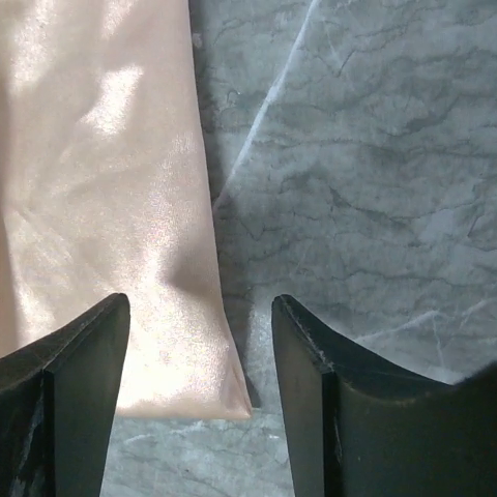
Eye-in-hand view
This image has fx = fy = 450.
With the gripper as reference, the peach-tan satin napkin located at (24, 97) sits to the left.
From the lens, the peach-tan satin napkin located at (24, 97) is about 0.19 m away.
